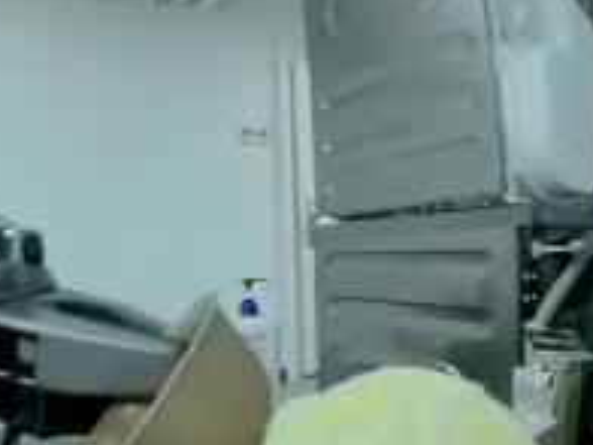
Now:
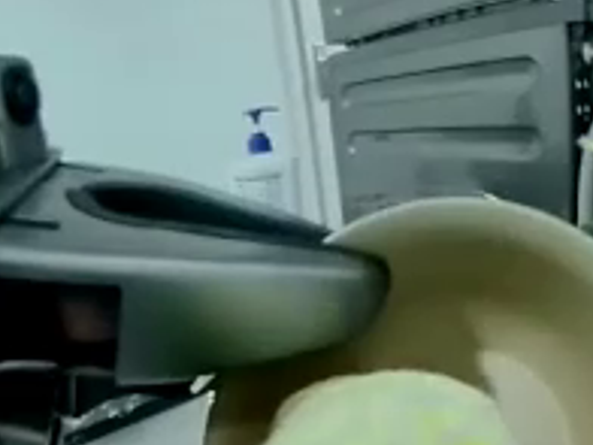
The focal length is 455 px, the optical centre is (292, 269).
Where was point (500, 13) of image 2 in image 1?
[463, 211]
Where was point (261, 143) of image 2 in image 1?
[250, 308]
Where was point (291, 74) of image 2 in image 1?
[285, 224]
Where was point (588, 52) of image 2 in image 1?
[536, 249]
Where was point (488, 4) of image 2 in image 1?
[454, 202]
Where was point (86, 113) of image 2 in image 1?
[89, 235]
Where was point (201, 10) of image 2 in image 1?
[209, 156]
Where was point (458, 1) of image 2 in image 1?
[429, 197]
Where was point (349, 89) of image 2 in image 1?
[333, 257]
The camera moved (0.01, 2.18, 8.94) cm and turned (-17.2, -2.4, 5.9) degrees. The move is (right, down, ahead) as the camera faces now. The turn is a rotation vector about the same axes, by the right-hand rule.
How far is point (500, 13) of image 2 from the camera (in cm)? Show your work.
Match in image 1: (463, 211)
Lens distortion: too large to triangulate
Depth ≈ 53.2 cm
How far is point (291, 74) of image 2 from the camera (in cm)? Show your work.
Match in image 1: (285, 224)
Lens distortion: too large to triangulate
Depth ≈ 235.7 cm
